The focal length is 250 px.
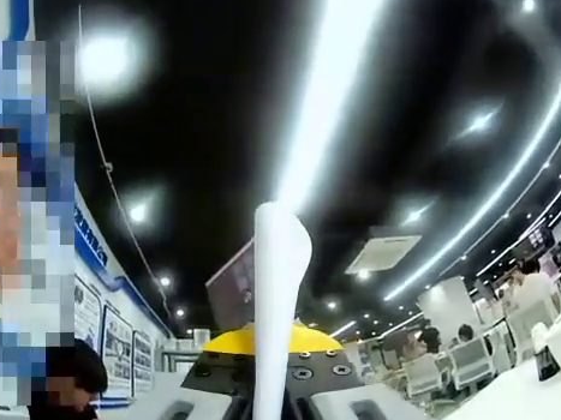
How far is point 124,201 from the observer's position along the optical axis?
7.713 feet

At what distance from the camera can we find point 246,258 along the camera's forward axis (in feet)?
3.167

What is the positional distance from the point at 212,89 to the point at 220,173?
2.795 ft

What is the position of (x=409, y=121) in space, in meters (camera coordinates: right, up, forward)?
(1.265, 0.864, 2.143)

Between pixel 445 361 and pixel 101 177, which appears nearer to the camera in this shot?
pixel 101 177

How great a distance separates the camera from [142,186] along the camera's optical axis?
227.4 centimetres

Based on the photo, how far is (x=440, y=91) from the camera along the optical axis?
1.885 meters

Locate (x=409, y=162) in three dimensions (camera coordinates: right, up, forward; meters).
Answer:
(1.439, 0.530, 2.534)

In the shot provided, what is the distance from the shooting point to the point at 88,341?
5.116ft

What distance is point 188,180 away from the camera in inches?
92.22

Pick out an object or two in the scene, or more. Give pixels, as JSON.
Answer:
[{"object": "papers", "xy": [275, 317]}, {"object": "bright ceiling light strip", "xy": [348, 53]}]

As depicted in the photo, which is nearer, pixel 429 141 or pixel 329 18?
pixel 329 18

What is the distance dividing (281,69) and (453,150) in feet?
7.289

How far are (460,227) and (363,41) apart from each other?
3533mm

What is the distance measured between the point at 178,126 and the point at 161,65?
559 millimetres

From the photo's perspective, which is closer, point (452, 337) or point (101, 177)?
point (101, 177)

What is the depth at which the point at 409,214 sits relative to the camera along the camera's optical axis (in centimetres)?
315.7

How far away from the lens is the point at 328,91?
1.515 meters
